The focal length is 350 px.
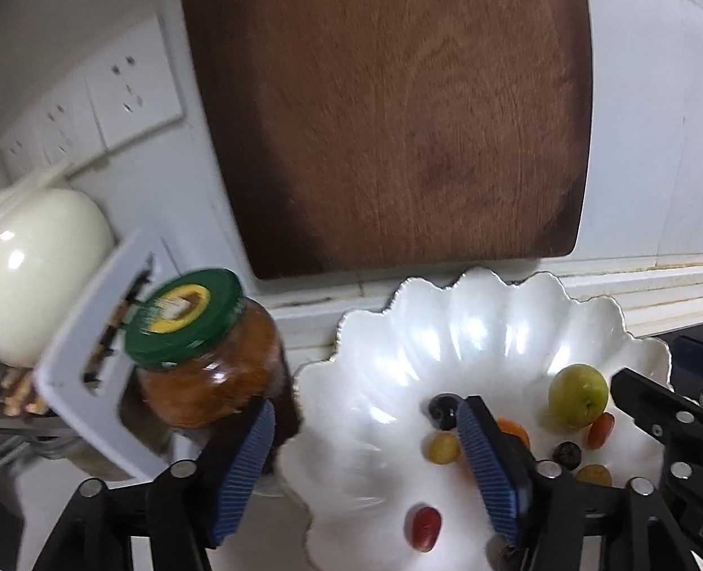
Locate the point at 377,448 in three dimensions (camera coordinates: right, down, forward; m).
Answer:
(0.018, 0.118, 0.230)

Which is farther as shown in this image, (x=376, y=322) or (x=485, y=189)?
(x=376, y=322)

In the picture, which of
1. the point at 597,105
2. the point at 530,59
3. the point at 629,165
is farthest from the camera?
the point at 629,165

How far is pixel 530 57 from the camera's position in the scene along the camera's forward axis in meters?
0.16

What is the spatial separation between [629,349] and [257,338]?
0.911ft

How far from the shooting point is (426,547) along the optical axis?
0.526 ft

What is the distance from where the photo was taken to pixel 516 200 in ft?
0.74

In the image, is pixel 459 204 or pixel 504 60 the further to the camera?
pixel 459 204

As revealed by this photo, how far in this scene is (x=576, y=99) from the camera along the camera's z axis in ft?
0.57

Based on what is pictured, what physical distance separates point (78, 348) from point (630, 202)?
0.45 m

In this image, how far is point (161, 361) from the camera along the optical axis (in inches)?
6.16

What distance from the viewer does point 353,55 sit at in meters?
0.18

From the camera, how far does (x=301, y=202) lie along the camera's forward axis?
0.783ft

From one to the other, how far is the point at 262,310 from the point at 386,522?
163 mm

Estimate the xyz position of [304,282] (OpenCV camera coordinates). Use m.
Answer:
(-0.043, -0.003, 0.319)

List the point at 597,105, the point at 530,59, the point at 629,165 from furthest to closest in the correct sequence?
1. the point at 629,165
2. the point at 597,105
3. the point at 530,59

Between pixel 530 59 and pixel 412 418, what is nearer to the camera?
pixel 530 59

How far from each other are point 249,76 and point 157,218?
0.530 ft

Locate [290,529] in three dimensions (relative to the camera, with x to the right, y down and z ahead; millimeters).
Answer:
(-46, 173, 200)

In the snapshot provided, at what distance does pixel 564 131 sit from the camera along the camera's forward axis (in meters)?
0.19

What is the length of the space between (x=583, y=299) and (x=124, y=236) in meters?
0.47

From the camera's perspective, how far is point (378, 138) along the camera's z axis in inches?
8.23

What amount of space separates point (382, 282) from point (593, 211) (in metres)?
0.21
